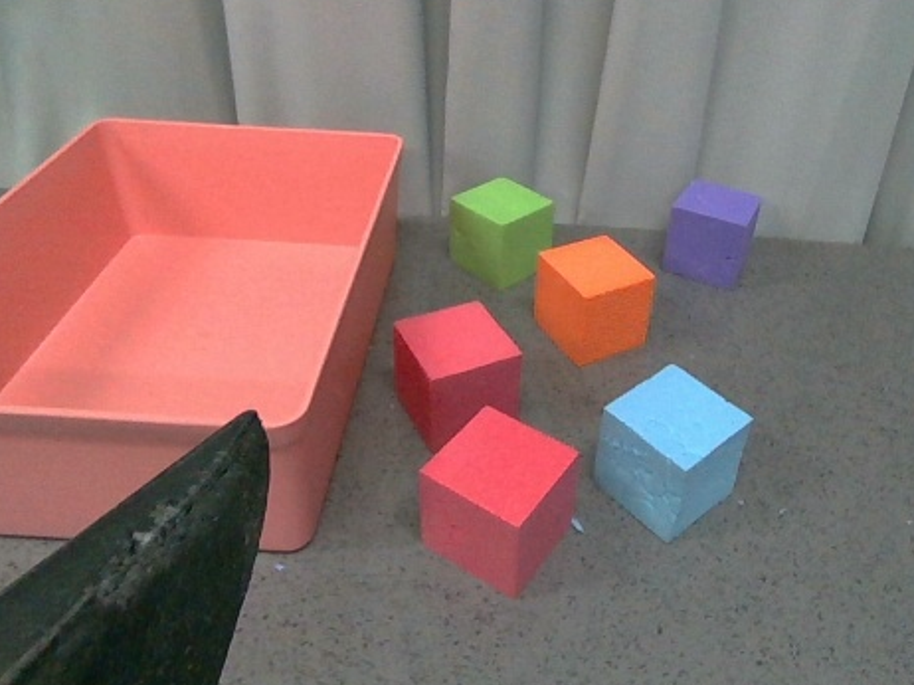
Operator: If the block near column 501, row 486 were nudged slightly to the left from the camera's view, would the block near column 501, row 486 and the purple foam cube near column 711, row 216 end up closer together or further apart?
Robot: further apart
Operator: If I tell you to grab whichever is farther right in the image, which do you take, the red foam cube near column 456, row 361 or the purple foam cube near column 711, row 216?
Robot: the purple foam cube
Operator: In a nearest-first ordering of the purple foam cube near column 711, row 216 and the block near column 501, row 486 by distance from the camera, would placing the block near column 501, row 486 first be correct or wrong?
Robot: correct
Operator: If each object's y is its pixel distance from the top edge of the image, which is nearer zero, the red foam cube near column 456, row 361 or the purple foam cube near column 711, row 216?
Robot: the purple foam cube
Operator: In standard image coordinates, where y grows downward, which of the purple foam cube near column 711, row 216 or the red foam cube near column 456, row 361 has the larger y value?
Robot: the red foam cube
